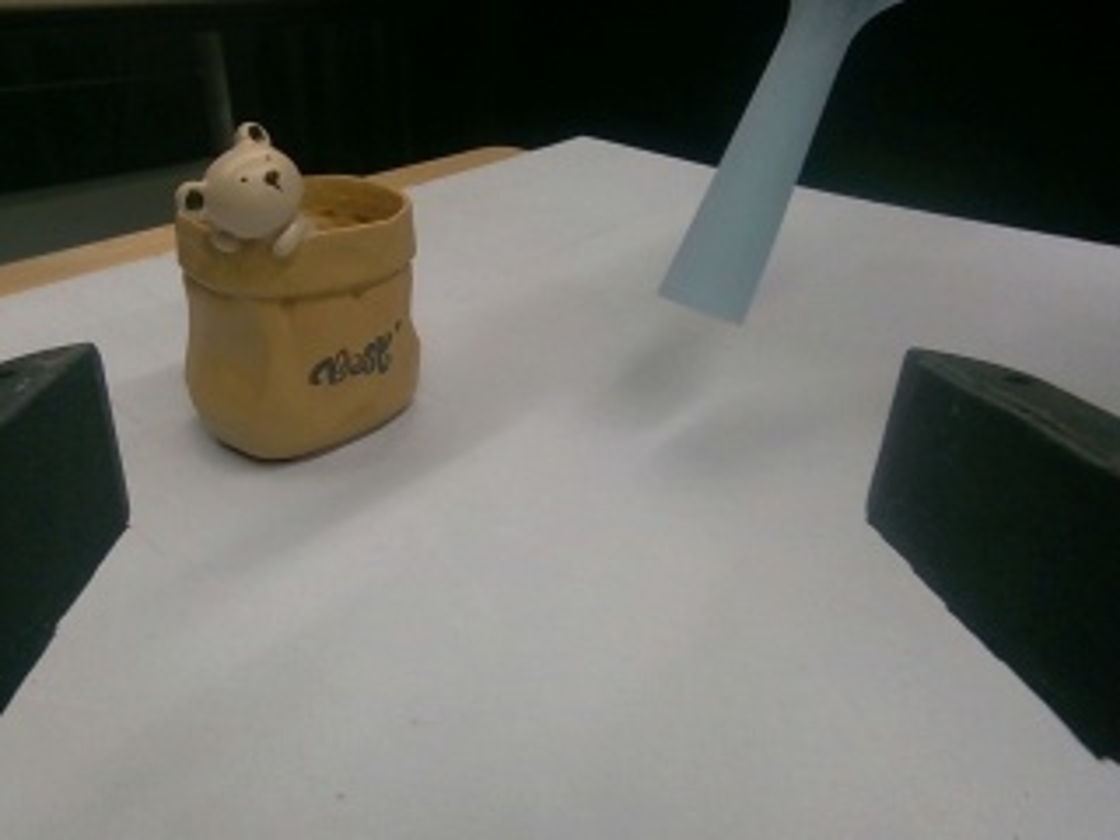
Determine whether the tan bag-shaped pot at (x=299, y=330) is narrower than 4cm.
no
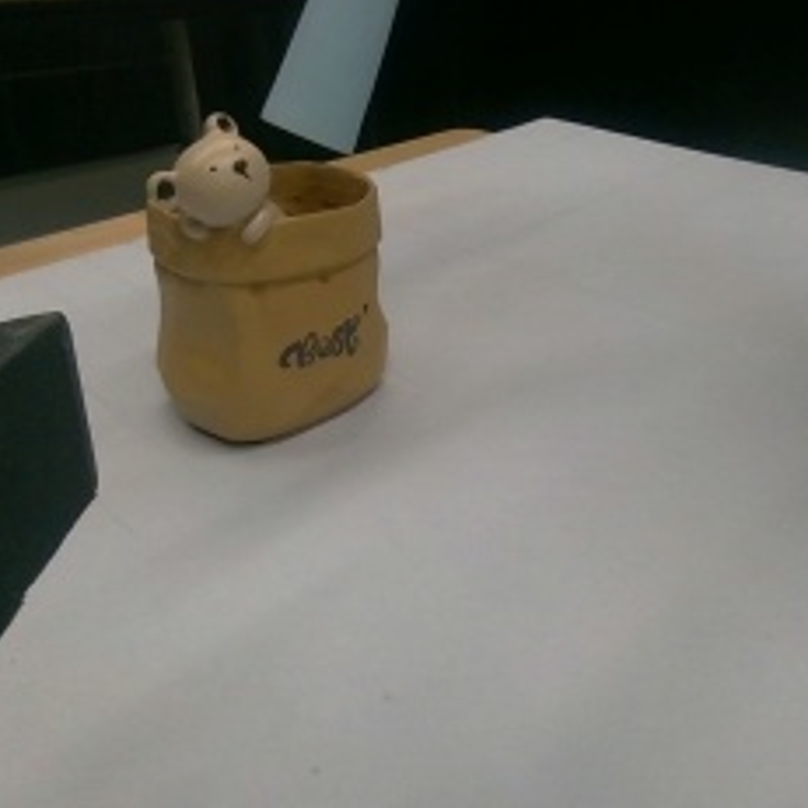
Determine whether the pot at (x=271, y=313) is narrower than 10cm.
yes
